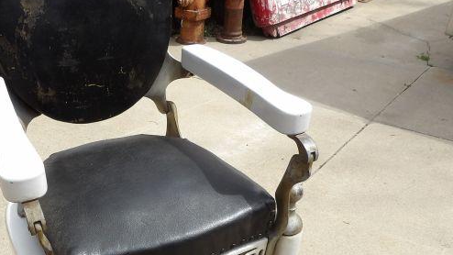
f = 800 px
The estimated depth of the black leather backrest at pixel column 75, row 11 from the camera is 6.1 feet.
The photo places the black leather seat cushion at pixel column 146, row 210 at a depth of 5.4 feet.
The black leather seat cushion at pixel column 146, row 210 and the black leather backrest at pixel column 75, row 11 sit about 1.8 feet from each other.
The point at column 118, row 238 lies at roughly 5.2 feet from the camera.
